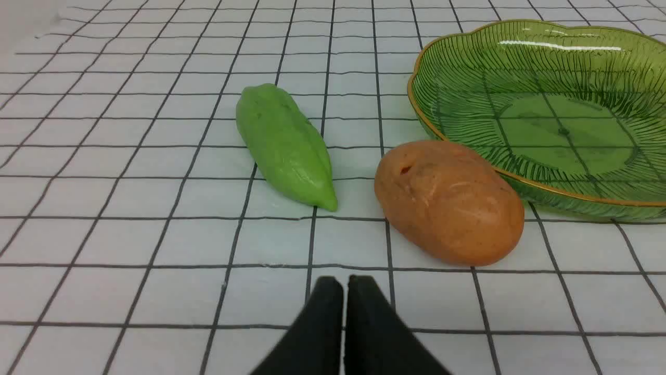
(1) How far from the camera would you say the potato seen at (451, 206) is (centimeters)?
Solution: That's 23.8 centimeters.
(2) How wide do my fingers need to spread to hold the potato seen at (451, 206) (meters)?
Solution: My estimate is 0.061 meters.
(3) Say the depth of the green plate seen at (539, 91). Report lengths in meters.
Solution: Roughly 0.419 meters from the viewpoint.
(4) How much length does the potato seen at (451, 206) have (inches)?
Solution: I'd put the potato seen at (451, 206) at 3.5 inches.
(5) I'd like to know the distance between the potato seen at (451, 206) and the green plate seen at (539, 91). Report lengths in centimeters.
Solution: Estimated: 23.9 centimeters.
